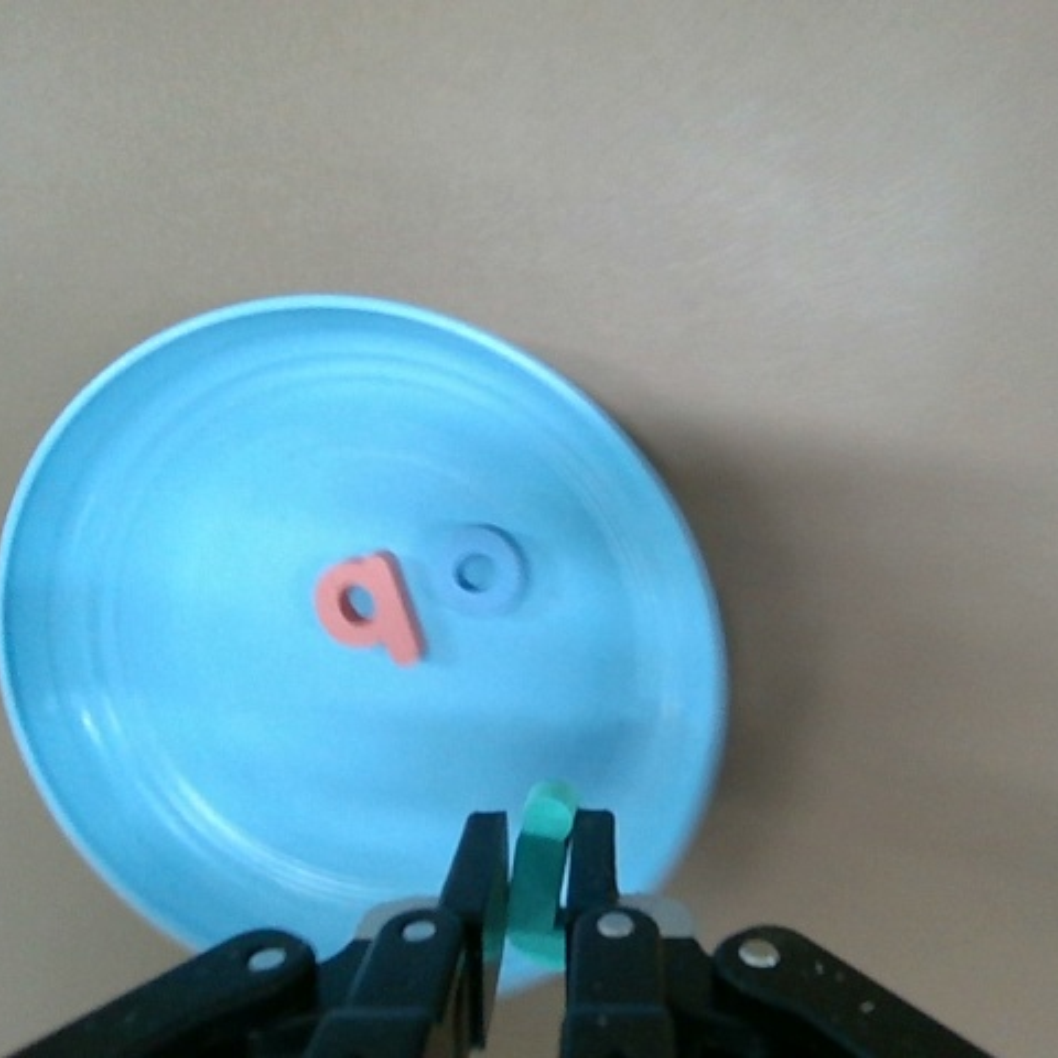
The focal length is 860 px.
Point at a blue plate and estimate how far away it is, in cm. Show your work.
Position in the image: (258, 754)
Edge pixels: (1, 684), (695, 548)
Size in the image = √((695 - 1)² + (684 - 548)²) = 707 px
Real size ≈ 19.2 cm
Depth = focal length × real size / size in the image = 860 × 19.2 / 707 = 23.4 cm
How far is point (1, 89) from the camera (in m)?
0.22
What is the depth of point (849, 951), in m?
0.25
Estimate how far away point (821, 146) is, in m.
0.21
